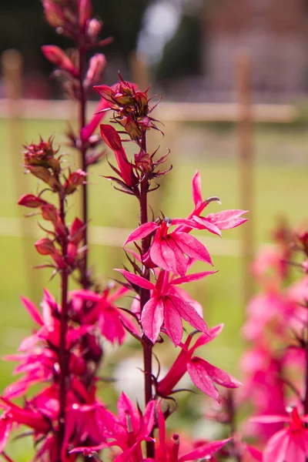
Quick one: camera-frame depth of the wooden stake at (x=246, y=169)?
The distance from the camera to the wooden stake at (x=246, y=169) is 239.2 cm.
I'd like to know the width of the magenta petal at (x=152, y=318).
Width-wise, the magenta petal at (x=152, y=318) comes in at 1.2 cm.
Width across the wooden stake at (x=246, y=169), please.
The breadth of the wooden stake at (x=246, y=169) is about 3.5 cm.
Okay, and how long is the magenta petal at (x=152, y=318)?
The estimate for the length of the magenta petal at (x=152, y=318) is 2.4 cm.
